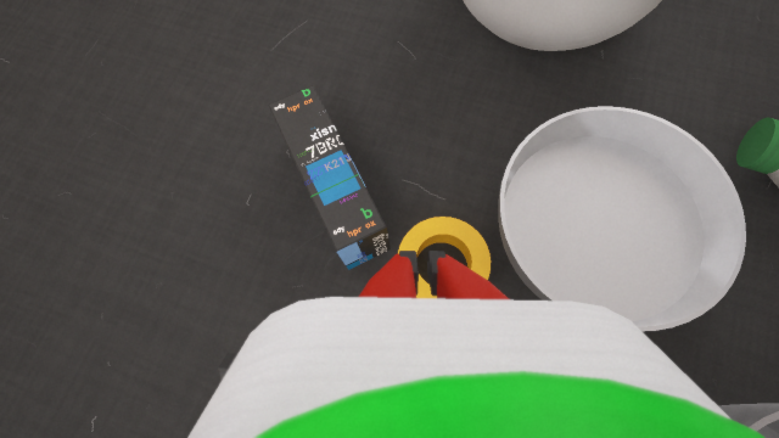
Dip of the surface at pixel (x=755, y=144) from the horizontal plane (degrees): 90 degrees
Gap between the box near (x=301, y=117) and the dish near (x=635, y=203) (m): 0.06 metres
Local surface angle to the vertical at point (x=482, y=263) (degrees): 90 degrees
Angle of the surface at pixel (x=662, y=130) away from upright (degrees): 7 degrees
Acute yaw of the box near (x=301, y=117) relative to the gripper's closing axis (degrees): 63 degrees
